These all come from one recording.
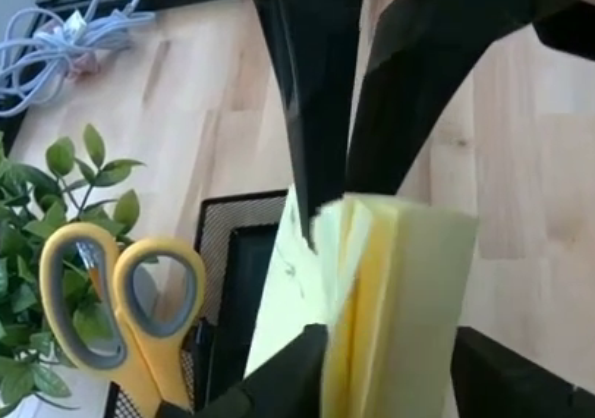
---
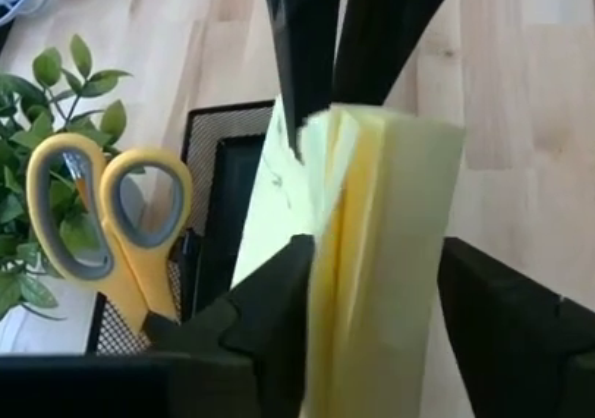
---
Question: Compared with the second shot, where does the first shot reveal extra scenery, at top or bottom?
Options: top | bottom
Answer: top

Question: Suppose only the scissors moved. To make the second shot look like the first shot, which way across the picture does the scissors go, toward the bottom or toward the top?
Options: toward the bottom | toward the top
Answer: toward the bottom

